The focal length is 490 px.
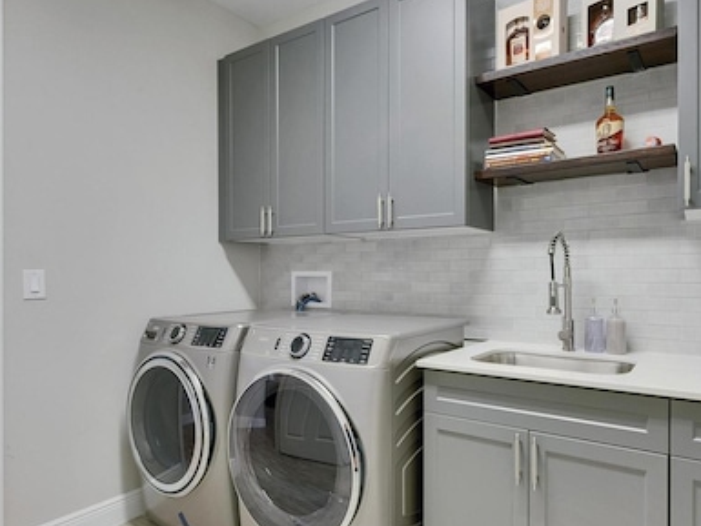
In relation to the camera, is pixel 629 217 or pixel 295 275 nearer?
pixel 629 217

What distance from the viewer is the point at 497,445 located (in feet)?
4.94

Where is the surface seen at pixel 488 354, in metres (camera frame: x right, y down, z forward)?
(0.55, 0.36, 1.89)

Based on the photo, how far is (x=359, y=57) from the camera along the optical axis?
226 centimetres

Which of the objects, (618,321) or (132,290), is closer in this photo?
(618,321)

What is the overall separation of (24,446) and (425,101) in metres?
2.16

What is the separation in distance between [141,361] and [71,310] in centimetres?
37

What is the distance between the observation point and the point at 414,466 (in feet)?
5.72

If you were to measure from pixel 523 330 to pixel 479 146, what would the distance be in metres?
0.82

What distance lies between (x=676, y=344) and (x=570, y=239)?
1.86 feet

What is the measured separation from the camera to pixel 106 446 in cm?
243

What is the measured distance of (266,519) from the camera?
1864mm

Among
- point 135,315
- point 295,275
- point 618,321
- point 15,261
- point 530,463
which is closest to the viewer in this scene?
point 530,463

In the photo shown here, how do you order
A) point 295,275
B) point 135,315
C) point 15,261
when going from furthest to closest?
point 295,275 > point 135,315 > point 15,261

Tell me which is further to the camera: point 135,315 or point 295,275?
point 295,275

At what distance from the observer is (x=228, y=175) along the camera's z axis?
2873 millimetres

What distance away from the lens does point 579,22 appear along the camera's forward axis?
1907mm

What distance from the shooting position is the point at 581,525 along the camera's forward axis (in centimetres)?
135

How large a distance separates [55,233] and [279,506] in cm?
149

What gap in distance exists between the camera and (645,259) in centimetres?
180

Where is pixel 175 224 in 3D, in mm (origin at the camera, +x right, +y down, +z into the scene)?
(-904, -203, 2729)

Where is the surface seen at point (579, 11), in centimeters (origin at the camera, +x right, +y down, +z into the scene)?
(94, -103, 192)

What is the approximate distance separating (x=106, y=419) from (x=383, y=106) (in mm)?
1919
